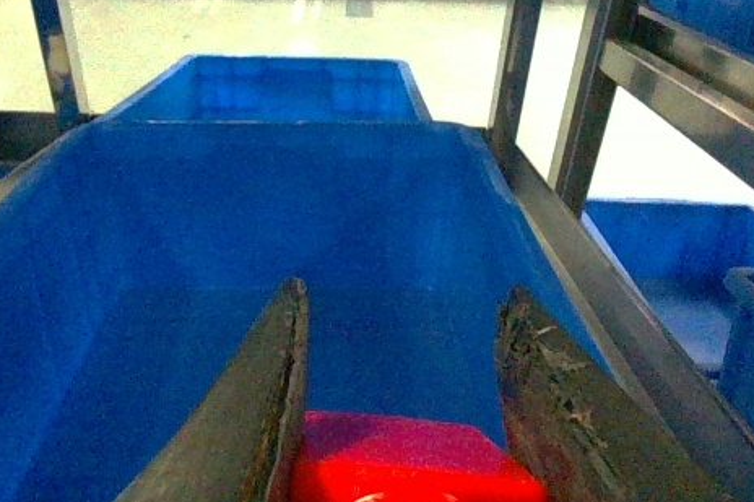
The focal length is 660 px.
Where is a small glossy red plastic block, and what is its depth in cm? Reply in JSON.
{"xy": [410, 493], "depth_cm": 7.2}
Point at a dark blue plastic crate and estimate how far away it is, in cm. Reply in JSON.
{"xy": [132, 298], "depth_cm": 57.3}
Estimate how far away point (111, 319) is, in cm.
54.9
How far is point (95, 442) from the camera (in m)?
0.44
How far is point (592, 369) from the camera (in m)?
0.08
